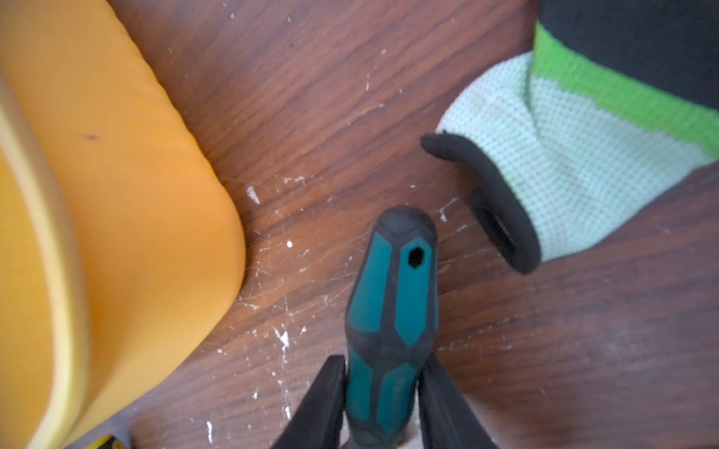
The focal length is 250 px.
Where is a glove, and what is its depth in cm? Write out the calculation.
Position in the image: (585, 124)
Edge pixels: (536, 27), (657, 196)
Size in the image = √((657 − 536)² + (196 − 27)²) = 208 px
Physical size ≈ 5.1 cm
Distance = focal length × physical size / size in the image = 250 × 5.1 / 208 = 6.1 cm
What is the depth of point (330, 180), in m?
0.11
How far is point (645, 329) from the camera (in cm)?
7.3
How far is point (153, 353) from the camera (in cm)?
9.6
